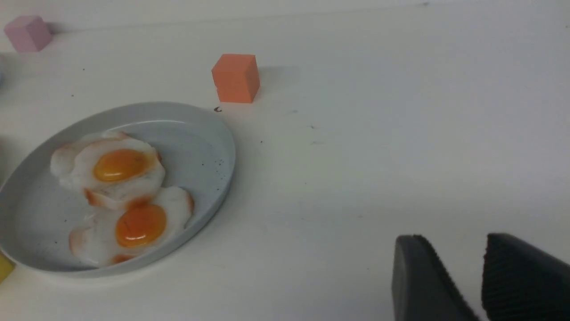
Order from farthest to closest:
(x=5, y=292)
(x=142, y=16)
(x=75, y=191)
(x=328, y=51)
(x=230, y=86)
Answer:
(x=142, y=16), (x=328, y=51), (x=230, y=86), (x=75, y=191), (x=5, y=292)

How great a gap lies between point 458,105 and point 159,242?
289 mm

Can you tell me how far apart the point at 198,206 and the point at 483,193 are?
0.707ft

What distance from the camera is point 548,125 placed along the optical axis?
35.0cm

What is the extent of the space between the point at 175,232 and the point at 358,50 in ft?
1.000

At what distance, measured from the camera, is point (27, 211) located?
1.061 ft

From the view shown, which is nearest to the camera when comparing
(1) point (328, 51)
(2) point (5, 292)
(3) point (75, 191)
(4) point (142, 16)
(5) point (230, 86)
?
(2) point (5, 292)

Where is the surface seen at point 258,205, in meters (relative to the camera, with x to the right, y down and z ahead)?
(-0.027, 0.029, 0.312)

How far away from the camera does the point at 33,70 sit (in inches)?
20.05

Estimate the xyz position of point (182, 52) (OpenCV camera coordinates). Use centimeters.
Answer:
(-13.9, -14.4, 50.8)

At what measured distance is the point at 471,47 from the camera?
456 mm

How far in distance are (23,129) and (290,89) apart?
0.905 ft

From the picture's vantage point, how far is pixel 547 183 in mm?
302

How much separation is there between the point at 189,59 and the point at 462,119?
321 millimetres

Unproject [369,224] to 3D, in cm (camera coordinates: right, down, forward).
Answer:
(5.5, 4.1, 29.0)

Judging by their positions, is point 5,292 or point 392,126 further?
point 392,126

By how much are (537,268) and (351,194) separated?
8.82 inches

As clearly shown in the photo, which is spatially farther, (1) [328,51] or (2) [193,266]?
(1) [328,51]

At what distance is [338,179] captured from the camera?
0.326 m

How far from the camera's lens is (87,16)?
22.50 inches

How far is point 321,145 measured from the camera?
0.358 meters

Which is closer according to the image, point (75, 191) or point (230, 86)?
point (75, 191)

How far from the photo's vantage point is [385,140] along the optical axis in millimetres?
355
